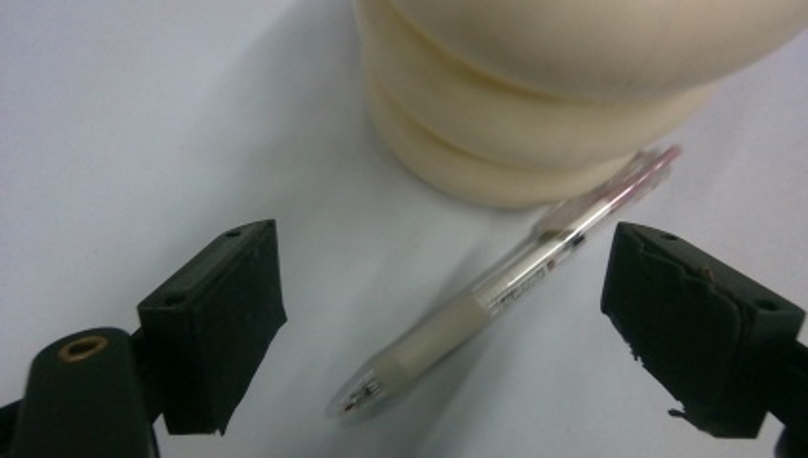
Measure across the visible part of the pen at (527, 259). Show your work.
True span ≈ 14.4 cm
Edge pixels: (339, 415), (654, 155)
Span in the image = √((654 - 339)² + (415 - 155)²) = 408 px
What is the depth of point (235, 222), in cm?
14.5
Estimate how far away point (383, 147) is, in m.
0.154
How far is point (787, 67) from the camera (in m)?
0.168
